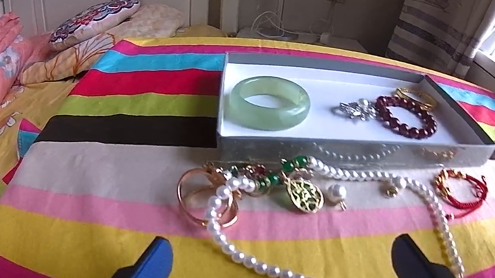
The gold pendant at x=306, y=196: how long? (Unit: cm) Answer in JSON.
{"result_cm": 2.9}
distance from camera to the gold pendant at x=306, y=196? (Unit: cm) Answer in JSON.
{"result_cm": 17.8}
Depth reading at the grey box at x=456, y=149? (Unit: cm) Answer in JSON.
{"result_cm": 21.7}
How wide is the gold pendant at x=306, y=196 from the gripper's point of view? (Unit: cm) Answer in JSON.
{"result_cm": 2.0}
